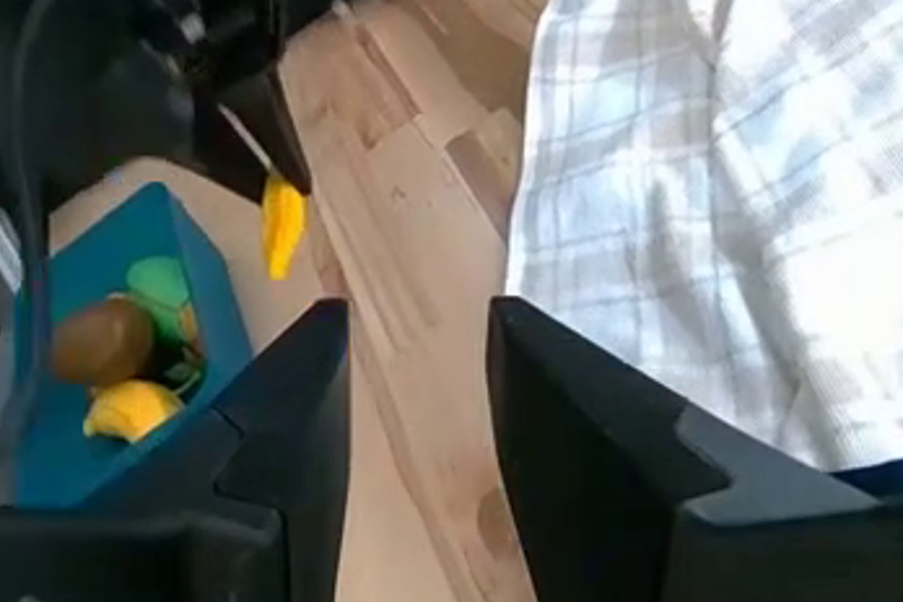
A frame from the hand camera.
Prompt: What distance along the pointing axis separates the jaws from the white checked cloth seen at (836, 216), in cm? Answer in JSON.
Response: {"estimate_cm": 21.6}

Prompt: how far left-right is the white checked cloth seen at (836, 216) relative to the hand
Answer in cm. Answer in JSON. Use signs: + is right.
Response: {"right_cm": 18.6}

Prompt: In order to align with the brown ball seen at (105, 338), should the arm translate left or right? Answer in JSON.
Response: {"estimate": "left"}

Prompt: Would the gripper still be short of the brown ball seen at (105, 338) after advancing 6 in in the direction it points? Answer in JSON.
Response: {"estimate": true}

